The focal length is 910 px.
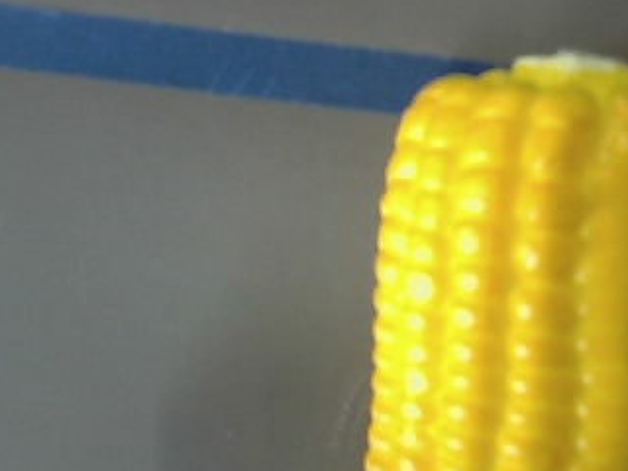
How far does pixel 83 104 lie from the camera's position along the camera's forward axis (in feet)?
0.502

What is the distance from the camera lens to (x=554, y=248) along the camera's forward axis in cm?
10.1

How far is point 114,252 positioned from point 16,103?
2.8 centimetres

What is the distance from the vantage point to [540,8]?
5.55 inches

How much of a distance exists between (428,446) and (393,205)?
0.100 ft

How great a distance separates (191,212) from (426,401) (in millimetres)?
59

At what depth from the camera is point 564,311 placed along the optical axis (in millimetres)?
101

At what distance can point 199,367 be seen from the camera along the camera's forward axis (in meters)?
0.157

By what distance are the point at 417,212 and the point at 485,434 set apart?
0.028 metres

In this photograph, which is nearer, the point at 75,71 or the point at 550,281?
the point at 550,281

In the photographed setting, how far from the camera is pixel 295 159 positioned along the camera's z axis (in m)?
0.150

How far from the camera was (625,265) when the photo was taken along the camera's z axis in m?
0.100

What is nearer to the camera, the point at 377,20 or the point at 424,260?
the point at 424,260

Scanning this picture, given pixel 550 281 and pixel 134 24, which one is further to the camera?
pixel 134 24

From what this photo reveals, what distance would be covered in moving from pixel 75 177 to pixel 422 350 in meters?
0.072

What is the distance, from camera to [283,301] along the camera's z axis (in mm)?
153

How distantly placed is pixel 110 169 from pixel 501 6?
0.068 m

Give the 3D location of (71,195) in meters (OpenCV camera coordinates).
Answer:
(-0.039, -0.006, 0.155)

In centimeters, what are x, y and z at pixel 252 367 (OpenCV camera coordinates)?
(-1.0, 2.2, 15.5)

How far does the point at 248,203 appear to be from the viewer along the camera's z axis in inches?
5.97

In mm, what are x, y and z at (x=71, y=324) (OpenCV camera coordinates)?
(-40, 15, 158)
